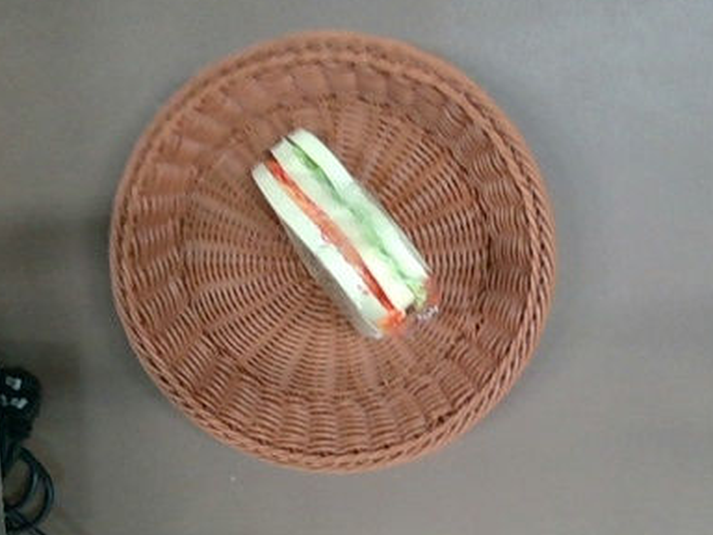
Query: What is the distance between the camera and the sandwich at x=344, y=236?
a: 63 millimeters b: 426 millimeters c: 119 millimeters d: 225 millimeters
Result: b
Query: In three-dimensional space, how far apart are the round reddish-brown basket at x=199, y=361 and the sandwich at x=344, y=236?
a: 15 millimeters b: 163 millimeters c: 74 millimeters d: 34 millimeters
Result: b
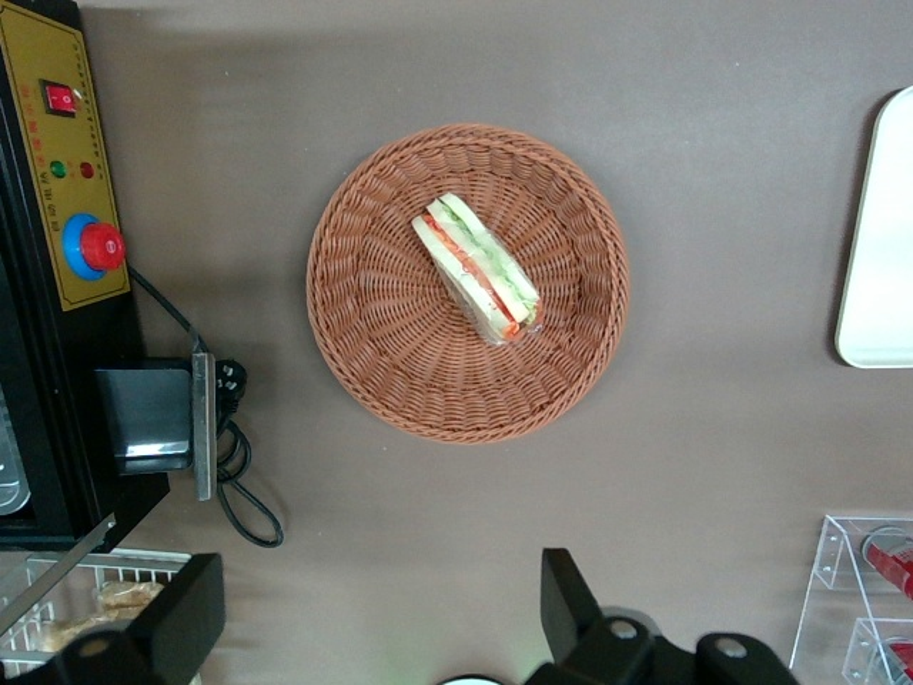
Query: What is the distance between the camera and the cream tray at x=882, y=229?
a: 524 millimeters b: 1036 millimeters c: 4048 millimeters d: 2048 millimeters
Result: a
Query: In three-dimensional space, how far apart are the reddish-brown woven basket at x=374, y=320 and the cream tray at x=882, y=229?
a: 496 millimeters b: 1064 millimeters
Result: a
